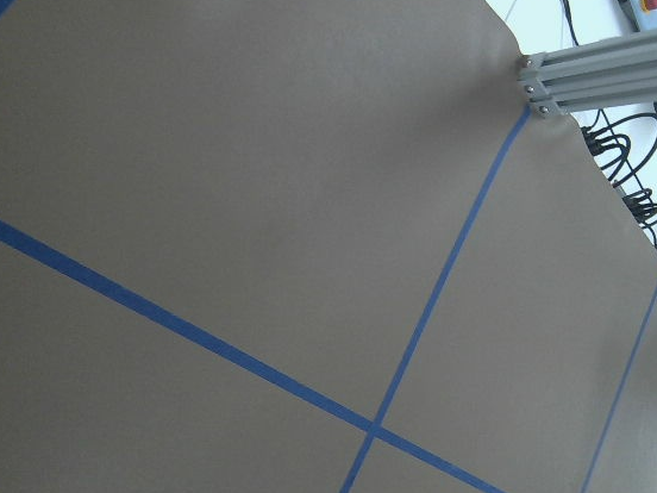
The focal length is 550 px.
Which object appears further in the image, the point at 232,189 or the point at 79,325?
the point at 232,189

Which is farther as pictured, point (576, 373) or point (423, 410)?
point (576, 373)

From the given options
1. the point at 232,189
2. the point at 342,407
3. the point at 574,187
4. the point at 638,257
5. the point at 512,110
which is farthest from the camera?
the point at 638,257

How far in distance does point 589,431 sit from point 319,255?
49.0 centimetres

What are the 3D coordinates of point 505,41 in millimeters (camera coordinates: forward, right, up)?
(548, 176, 205)

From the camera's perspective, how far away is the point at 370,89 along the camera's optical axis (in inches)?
18.04

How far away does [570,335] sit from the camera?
2.163 ft

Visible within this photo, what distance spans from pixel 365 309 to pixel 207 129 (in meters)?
0.199

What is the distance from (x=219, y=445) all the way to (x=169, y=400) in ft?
0.179

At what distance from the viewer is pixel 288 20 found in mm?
411

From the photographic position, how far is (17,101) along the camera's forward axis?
12.47 inches

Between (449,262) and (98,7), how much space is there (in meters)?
0.356

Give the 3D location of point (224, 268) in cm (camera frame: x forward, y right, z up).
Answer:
(39.6, -7.4, -1.6)

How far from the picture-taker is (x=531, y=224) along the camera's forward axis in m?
0.598

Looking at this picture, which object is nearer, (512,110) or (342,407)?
(342,407)

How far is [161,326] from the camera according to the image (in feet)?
1.224

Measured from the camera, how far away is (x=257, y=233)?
0.409m

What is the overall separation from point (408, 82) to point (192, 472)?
356 millimetres

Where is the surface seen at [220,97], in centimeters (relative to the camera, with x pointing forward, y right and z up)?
(38.5, -7.4, 10.3)

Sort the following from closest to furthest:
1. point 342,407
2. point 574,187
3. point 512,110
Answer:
1. point 342,407
2. point 512,110
3. point 574,187

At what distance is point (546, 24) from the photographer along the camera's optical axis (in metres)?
0.759

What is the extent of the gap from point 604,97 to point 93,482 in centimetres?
53.9

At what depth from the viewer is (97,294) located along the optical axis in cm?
34.9
